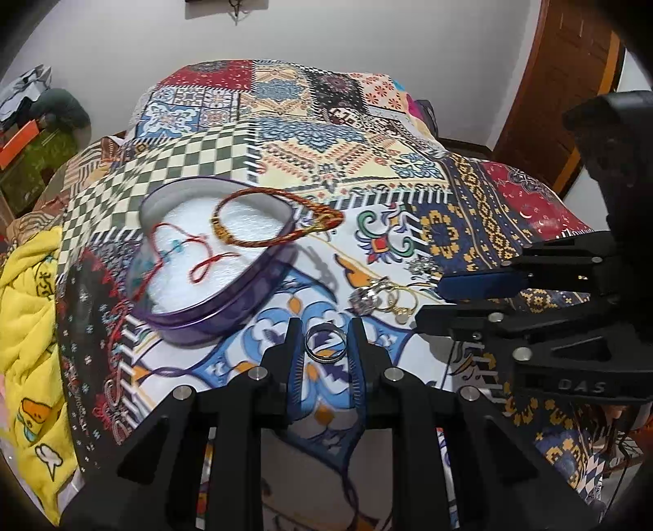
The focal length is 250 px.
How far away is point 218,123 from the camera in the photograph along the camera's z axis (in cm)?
40.6

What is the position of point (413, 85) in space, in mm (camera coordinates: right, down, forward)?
(539, -1118, 1218)

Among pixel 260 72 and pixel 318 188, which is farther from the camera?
pixel 260 72

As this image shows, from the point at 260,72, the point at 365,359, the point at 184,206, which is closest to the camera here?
the point at 365,359

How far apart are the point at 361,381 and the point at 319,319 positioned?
5.7 cm

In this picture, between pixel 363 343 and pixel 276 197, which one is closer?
pixel 363 343

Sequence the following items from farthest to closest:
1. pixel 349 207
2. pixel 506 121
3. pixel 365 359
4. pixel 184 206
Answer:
pixel 506 121 > pixel 349 207 > pixel 184 206 > pixel 365 359

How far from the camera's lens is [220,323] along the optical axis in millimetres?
111

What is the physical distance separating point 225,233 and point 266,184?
0.072 metres

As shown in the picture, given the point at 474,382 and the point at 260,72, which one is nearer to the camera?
the point at 474,382

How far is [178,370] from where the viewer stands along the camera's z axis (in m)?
0.099

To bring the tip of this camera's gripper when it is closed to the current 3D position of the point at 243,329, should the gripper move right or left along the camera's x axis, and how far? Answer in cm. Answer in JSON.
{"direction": "left", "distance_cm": 4.3}

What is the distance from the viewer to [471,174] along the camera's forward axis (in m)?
0.224

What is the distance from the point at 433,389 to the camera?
70mm

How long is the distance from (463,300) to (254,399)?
0.130 metres

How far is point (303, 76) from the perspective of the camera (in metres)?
0.519

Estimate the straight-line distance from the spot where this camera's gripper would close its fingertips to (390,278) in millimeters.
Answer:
56

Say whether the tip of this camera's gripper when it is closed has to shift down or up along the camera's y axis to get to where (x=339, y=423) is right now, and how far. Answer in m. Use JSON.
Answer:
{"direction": "down", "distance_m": 0.036}

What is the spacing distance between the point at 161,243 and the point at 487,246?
0.254 m

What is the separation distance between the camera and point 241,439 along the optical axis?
0.049 metres

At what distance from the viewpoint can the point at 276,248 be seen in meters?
0.122

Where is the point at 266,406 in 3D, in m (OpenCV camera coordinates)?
(-0.019, 0.043, 0.066)

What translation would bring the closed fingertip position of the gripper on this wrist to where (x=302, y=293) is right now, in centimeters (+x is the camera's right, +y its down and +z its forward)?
(-1.4, -1.8, 0.9)

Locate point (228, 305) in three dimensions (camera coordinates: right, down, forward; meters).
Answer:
(-0.045, 0.019, 0.106)

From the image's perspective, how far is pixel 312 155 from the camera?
0.634 feet

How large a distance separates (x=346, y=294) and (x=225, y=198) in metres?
0.096
